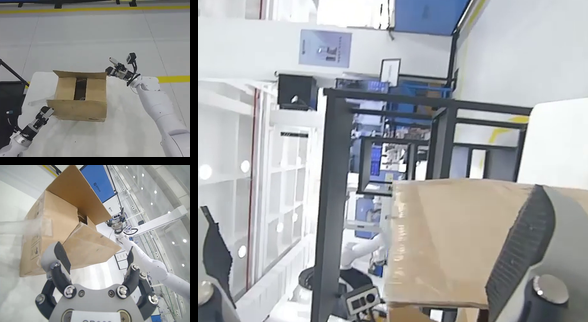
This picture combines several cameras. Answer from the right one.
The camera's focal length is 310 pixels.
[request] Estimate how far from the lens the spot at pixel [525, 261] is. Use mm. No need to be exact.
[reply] 81 millimetres
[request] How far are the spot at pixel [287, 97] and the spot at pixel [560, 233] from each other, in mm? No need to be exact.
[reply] 3927 millimetres
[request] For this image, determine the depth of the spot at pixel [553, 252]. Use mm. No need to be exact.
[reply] 77 millimetres
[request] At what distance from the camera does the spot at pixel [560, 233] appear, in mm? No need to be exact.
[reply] 80 millimetres
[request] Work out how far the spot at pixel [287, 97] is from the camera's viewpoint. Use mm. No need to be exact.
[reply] 3693 millimetres
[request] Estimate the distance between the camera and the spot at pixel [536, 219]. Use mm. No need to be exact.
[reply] 87 millimetres
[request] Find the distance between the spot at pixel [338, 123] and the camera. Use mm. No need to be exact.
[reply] 915 millimetres
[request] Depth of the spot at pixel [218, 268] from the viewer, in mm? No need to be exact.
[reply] 90 millimetres
